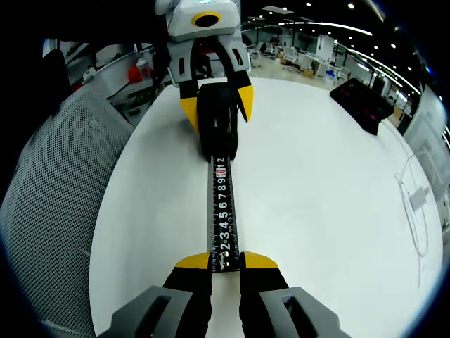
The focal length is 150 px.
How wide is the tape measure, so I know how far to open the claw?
About 0.023 metres.
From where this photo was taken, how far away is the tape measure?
Somewhere near 0.126 metres.
